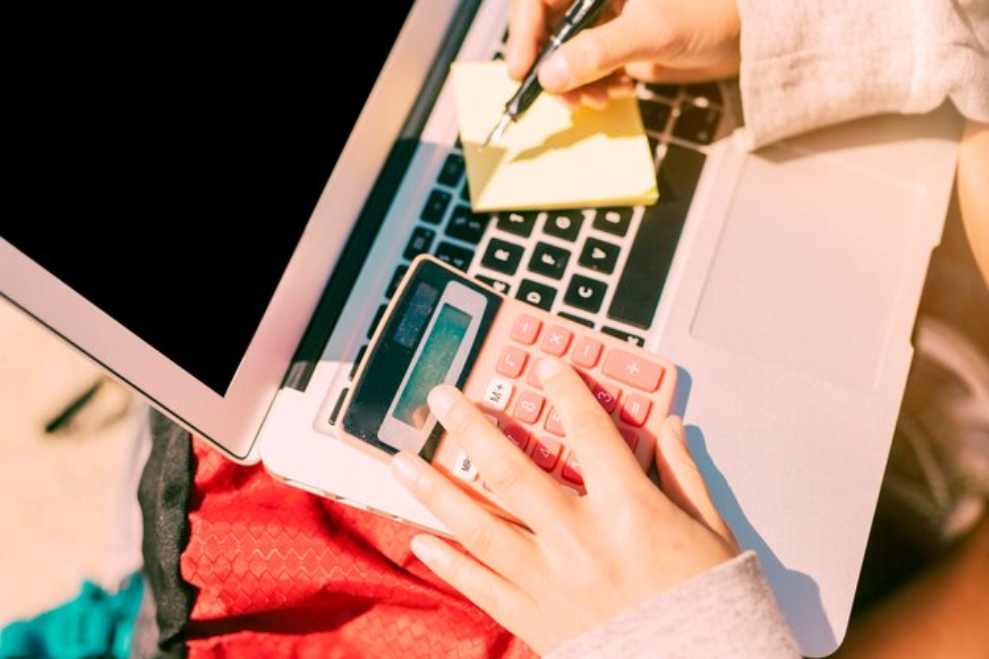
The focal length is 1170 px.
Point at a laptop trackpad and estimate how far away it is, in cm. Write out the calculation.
Pixel: (809, 267)
Opposite edges: (778, 362), (844, 166)
Size in the image = √((844 - 778)² + (362 - 166)²) = 207 px
Physical size ≈ 9.4 cm
Depth = focal length · physical size / size in the image = 1170 · 9.4 / 207 = 53.1 cm
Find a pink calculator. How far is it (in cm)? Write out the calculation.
Pixel: (492, 376)
Opposite edges: (362, 364), (672, 399)
Size in the image = √((672 - 362)² + (399 - 364)²) = 312 px
Physical size ≈ 13.3 cm
Depth = focal length · physical size / size in the image = 1170 · 13.3 / 312 = 49.9 cm
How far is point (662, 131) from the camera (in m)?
0.550
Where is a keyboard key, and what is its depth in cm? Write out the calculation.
Pixel: (658, 239)
Opposite edges: (627, 323), (689, 149)
Size in the image = √((689 - 627)² + (323 - 149)²) = 185 px
Physical size ≈ 8.4 cm
Depth = focal length · physical size / size in the image = 1170 · 8.4 / 185 = 53.1 cm
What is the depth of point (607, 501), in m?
0.475
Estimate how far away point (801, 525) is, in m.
0.492
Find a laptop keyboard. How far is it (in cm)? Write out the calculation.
Pixel: (577, 239)
Opposite edges: (368, 327), (700, 173)
Size in the image = √((700 - 368)² + (327 - 173)²) = 366 px
Physical size ≈ 16.6 cm
Depth = focal length · physical size / size in the image = 1170 · 16.6 / 366 = 53.1 cm
